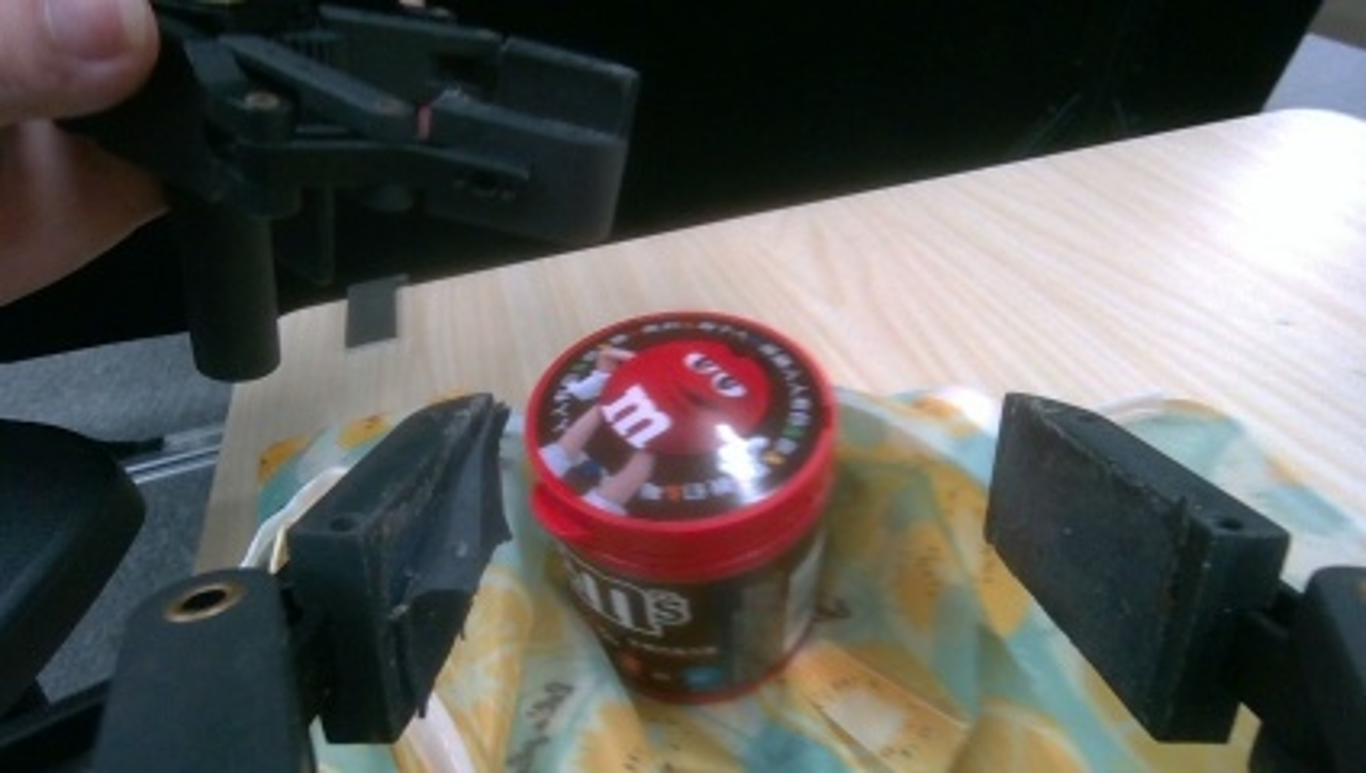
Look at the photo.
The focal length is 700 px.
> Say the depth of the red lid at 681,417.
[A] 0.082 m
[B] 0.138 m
B
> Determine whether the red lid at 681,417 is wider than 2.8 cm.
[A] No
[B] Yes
B
